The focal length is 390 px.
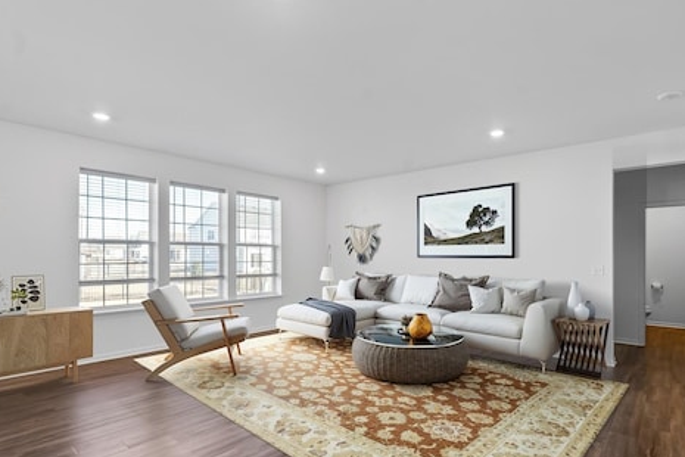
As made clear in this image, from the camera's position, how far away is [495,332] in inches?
162

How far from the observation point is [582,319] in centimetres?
406

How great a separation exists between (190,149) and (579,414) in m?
5.16

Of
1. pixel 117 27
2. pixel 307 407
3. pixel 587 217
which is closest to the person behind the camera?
pixel 117 27

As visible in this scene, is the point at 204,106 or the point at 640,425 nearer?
the point at 640,425

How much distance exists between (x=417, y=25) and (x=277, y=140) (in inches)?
107

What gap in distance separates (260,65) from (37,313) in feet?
10.5

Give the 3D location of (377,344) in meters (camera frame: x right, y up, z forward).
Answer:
(0.35, -1.11, 3.64)

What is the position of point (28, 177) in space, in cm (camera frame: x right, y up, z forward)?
(-333, 52, 445)

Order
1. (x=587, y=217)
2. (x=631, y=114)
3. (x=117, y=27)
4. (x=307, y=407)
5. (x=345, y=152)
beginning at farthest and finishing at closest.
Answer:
(x=345, y=152), (x=587, y=217), (x=631, y=114), (x=307, y=407), (x=117, y=27)

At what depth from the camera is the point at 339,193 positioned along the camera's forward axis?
7469 mm

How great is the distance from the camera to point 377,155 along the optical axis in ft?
18.1

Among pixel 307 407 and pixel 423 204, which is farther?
pixel 423 204

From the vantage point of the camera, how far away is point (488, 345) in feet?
13.7

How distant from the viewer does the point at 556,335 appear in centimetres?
405

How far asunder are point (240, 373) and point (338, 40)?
3181 millimetres

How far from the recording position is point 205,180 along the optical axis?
5.93m

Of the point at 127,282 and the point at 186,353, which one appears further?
the point at 127,282

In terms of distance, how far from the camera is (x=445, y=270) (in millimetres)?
5882

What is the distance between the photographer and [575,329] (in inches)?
155

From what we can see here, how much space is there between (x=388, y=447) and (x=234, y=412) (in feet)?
4.27

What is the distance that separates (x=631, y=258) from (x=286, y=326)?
16.5 ft

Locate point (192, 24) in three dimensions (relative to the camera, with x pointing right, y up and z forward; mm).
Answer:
(-887, 1207, 2523)
